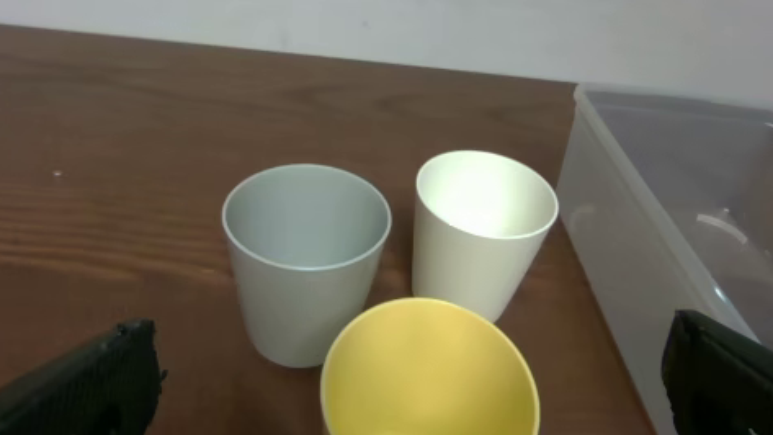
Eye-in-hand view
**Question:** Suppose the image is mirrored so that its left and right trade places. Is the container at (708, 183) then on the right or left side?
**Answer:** left

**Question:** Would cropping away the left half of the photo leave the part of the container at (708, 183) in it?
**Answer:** yes

